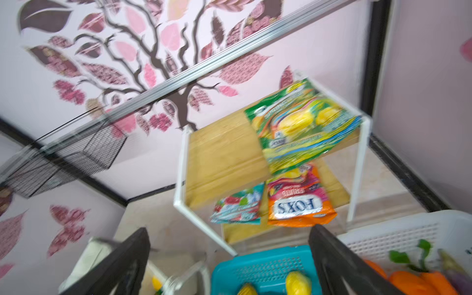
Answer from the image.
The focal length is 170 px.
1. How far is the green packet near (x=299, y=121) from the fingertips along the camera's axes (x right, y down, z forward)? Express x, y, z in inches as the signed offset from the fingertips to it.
(4.2, -3.0, 6.2)
